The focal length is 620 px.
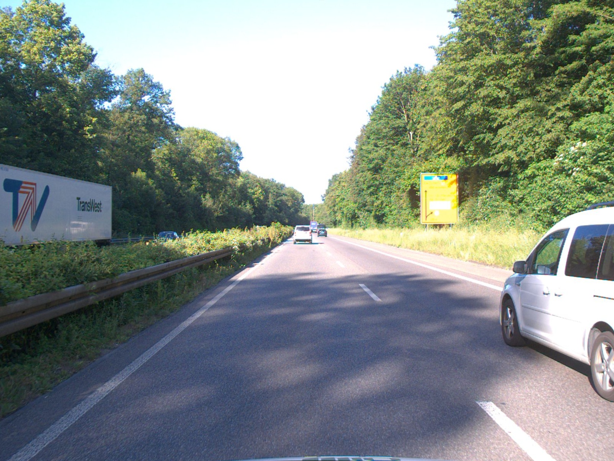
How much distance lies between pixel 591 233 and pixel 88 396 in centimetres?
532

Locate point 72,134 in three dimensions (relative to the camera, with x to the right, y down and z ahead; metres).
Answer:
(-19.19, -7.49, 50.98)

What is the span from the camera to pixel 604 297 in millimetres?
5901

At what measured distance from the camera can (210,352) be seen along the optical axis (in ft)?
25.5

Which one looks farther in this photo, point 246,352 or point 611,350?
point 246,352

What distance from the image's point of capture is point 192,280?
50.3ft

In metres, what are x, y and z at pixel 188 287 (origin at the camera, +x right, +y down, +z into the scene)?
(-2.69, 1.25, 14.22)

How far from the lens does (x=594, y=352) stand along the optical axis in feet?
20.1

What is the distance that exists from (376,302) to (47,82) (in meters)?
46.3

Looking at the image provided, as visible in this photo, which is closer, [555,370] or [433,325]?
[555,370]

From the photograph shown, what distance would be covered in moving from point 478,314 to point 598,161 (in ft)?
59.2

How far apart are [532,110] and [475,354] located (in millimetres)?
29666

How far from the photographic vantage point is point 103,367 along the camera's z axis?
6.92 m

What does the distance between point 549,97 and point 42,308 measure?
103 feet

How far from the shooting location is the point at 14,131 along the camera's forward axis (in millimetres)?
46438

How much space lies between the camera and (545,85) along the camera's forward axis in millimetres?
35067

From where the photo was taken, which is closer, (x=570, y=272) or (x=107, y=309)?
(x=570, y=272)

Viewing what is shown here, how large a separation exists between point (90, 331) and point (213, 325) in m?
2.36

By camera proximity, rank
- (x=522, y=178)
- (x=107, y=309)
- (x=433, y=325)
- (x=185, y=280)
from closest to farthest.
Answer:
(x=107, y=309)
(x=433, y=325)
(x=185, y=280)
(x=522, y=178)

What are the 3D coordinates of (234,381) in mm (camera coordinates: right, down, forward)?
(-738, 1467, 6345)

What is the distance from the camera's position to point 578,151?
28.0m

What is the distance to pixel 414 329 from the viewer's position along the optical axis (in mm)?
9644

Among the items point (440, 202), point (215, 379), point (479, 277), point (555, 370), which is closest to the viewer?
point (215, 379)
